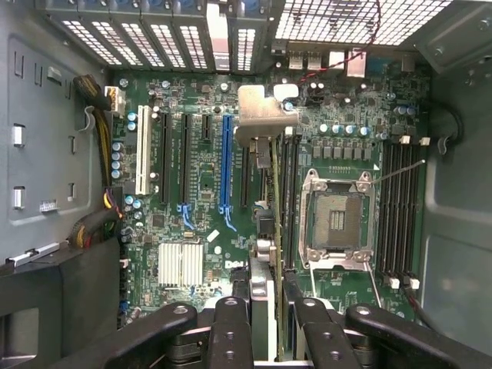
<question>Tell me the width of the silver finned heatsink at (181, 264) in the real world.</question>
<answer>4.4 centimeters.</answer>
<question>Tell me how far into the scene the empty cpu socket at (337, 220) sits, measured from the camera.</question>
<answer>30.9 centimeters.</answer>
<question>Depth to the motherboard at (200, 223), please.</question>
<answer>30.7 centimeters.</answer>
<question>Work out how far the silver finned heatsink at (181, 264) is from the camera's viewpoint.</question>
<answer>30.3 centimeters.</answer>
